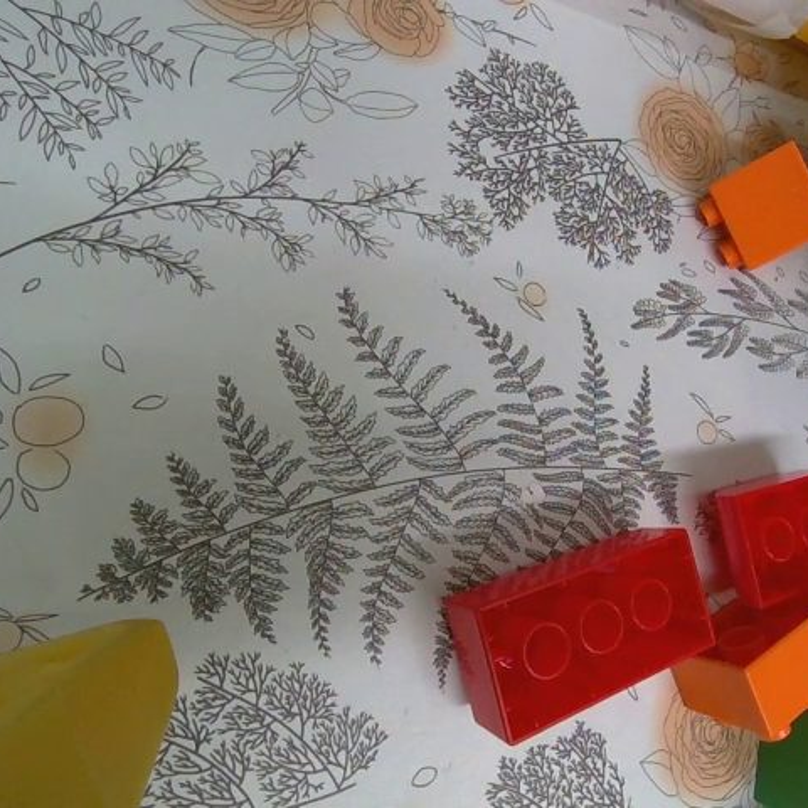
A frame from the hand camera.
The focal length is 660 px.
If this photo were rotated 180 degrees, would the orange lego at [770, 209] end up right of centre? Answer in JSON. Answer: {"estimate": "no"}
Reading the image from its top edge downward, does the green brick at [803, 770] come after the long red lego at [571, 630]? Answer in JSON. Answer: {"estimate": "yes"}
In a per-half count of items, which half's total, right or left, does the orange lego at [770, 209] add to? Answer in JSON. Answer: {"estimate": "right"}
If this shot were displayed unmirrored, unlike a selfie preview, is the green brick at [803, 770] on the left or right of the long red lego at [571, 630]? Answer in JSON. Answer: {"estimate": "right"}
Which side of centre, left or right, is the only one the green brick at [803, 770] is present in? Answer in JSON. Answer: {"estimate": "right"}
